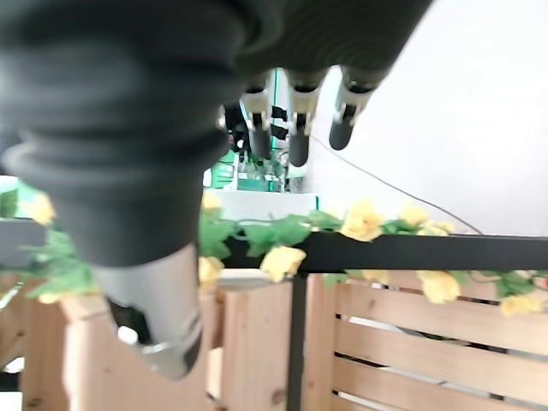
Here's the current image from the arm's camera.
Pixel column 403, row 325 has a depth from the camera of 16 in.
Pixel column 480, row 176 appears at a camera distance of 35 in.
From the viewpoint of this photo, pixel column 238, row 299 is 6 in away.
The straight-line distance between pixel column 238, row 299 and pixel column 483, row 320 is 15 in.
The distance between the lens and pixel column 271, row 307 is 6 in.
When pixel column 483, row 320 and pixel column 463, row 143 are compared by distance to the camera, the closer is pixel column 483, row 320.
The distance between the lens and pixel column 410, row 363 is 16 in.
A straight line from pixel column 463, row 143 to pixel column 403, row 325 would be 34 in long.
